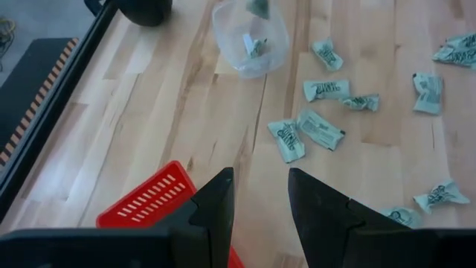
Input: what correction lines the end effector up with the red basket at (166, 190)? horizontal and vertical
[metres]
Output: 0.102 to the left, then 0.109 down
Input: how much do we translate the arm in the plane normal to the approach direction to target the crinkly green-and-white packet at (445, 193)
[metres]
Output: 0.202 to the right, then 0.084 down
Input: What's the approach-axis offset to the crinkly green-and-white packet at (445, 193) from the fingertips? [metres] Digits only.
Output: 0.116
Input: Along the direction of approach, how far does the red basket lie ahead of the tips? [metres] Digits only.
Output: 0.159
